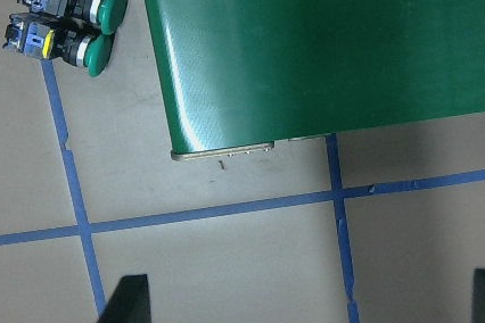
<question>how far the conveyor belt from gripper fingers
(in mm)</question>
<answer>264 mm.</answer>
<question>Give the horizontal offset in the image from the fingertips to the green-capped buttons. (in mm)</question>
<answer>164 mm to the left.</answer>
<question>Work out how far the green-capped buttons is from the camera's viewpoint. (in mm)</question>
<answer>435 mm.</answer>
